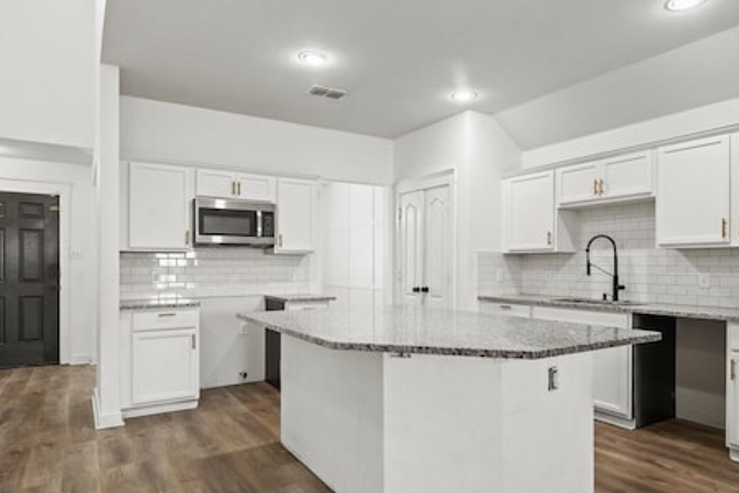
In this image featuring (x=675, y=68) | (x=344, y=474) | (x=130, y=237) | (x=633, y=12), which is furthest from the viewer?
(x=130, y=237)

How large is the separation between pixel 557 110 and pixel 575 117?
16 centimetres

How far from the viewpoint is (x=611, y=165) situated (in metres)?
4.15

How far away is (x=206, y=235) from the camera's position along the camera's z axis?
15.6ft

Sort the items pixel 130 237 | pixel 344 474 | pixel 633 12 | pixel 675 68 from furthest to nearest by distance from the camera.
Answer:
pixel 130 237, pixel 675 68, pixel 633 12, pixel 344 474

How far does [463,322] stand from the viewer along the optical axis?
2.71m

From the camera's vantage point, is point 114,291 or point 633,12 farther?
point 114,291

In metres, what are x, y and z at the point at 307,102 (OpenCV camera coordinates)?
(-0.54, -1.26, 4.77)

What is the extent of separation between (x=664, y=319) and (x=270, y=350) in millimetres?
3531

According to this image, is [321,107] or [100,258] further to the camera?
[321,107]

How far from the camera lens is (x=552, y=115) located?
460cm

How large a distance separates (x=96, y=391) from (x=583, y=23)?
4.58 metres

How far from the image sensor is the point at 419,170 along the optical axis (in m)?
5.46

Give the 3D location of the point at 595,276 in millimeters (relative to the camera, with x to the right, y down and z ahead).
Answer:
(1998, 273, 4548)

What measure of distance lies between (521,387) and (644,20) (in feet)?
7.71

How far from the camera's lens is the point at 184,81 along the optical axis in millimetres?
4302

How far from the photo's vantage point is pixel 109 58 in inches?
153

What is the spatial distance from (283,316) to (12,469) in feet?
5.93

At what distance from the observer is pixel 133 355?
4.12 m

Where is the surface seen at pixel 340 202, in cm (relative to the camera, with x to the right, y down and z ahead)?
(-38, -57, 714)

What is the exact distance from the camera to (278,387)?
4.93 meters

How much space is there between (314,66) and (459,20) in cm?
121

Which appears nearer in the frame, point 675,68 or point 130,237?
point 675,68
